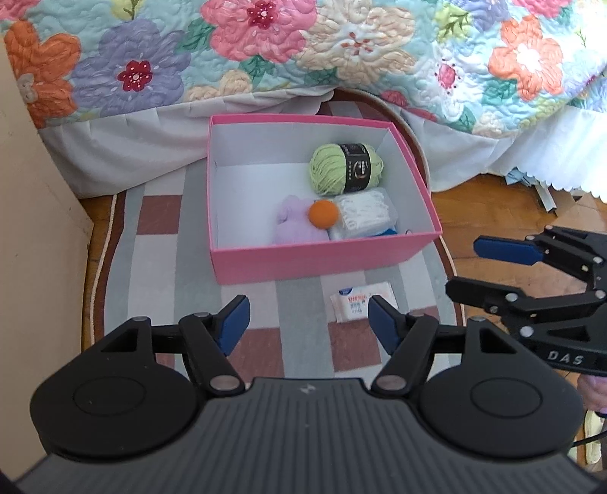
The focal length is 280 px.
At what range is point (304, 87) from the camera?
40.3 cm

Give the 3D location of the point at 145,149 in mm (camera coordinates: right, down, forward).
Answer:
(-236, -127, 354)

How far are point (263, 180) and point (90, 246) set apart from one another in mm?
296

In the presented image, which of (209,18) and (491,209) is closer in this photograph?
(209,18)

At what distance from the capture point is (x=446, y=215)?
1.703ft

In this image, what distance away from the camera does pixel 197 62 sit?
0.321 metres

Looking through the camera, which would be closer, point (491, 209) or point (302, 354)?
point (302, 354)

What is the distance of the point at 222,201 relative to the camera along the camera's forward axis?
0.412m

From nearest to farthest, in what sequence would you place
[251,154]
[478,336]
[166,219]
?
[478,336], [166,219], [251,154]

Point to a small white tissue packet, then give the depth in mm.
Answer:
(355, 306), 360 mm

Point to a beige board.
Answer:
(34,228)

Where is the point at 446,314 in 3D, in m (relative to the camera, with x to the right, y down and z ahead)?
(0.229, 0.128, 0.408)

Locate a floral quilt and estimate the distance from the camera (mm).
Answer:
[304, 49], 324 mm

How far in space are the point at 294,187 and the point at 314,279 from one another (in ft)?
0.507

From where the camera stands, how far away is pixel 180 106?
347 millimetres

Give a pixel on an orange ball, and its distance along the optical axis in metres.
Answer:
(323, 214), 0.374 metres

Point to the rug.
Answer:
[159,266]

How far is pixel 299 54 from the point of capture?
0.334 m

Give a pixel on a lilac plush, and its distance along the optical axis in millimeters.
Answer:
(296, 228), 378 millimeters

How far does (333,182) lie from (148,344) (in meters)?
0.364

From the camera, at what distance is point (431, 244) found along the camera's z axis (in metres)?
0.469

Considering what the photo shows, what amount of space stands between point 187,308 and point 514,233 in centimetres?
71.1

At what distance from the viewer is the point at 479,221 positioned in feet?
1.770
